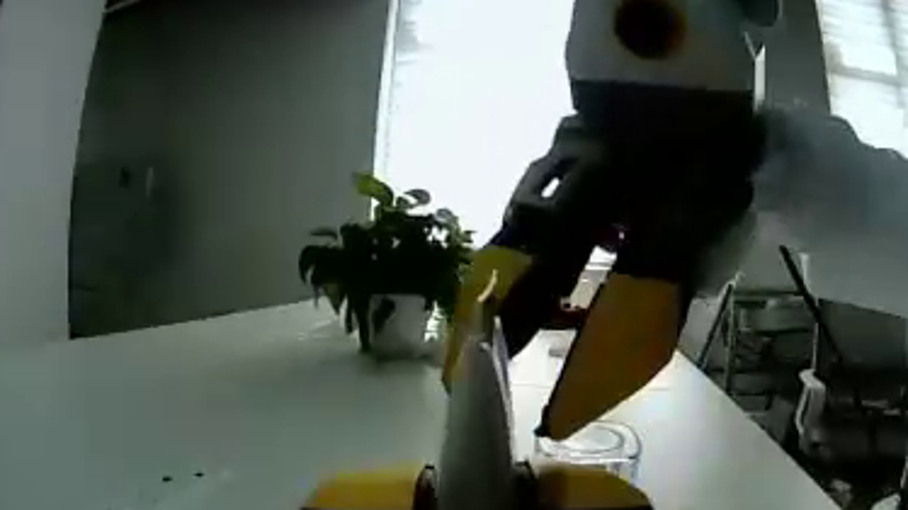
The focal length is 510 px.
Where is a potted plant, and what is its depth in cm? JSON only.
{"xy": [389, 263], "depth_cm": 96.2}
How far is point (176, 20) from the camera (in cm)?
287.6
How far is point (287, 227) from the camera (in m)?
2.60
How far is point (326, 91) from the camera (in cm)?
265.0
